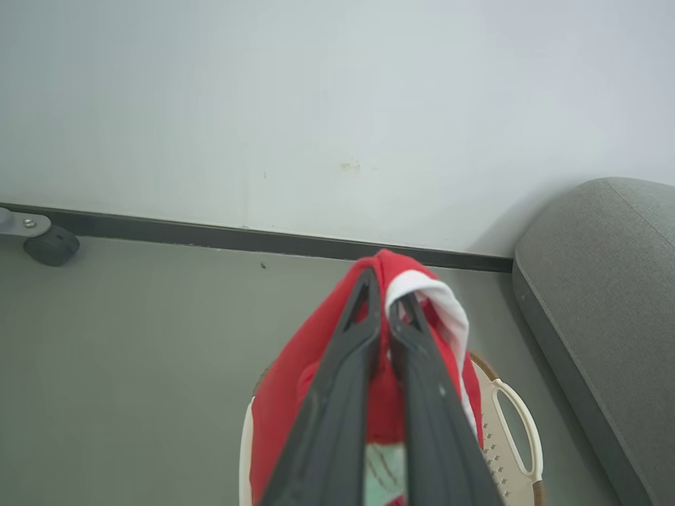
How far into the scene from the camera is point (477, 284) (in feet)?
2.450

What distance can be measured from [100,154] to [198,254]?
0.209m

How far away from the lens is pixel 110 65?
448mm

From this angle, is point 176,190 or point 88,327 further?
point 176,190

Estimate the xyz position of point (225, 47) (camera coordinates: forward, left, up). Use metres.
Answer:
(0.442, 0.136, 0.253)

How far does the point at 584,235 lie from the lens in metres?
0.512

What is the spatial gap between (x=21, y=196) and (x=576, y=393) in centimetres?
93.9

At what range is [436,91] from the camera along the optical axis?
1.607ft

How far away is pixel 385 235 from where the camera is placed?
0.683m

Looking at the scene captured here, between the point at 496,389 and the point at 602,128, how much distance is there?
0.489 m

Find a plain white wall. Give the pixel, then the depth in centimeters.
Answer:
(351, 91), 48.5 centimeters

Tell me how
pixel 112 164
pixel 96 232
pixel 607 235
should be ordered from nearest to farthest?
pixel 607 235 → pixel 112 164 → pixel 96 232

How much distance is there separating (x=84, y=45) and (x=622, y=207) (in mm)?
766

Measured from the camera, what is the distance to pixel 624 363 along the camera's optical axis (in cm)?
42.3

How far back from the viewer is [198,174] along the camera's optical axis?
0.562 metres

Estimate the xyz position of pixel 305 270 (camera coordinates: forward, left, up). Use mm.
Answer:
(673, 58, -34)

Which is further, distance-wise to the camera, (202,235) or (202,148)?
(202,235)

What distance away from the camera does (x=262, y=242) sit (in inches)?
26.07
